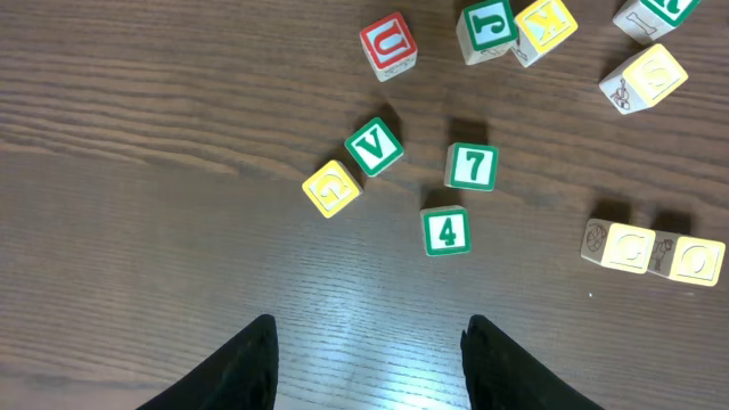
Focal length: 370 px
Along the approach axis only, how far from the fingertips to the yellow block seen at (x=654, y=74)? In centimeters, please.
Around 17.8 cm forward.
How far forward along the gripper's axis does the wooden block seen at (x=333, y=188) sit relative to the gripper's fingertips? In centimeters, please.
Around 16.4 cm forward.
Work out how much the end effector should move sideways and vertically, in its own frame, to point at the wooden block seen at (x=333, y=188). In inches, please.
Shift 0.9 in to the left and 1.2 in down.
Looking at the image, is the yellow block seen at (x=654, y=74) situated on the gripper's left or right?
I'd say right.
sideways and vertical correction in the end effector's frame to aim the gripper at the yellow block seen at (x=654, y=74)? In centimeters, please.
The alignment correction needed for the yellow block seen at (x=654, y=74) in the gripper's frame is 18.5 cm to the right and 4.4 cm up.
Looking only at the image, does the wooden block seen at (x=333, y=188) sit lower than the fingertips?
No.
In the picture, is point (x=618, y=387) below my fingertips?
Yes.
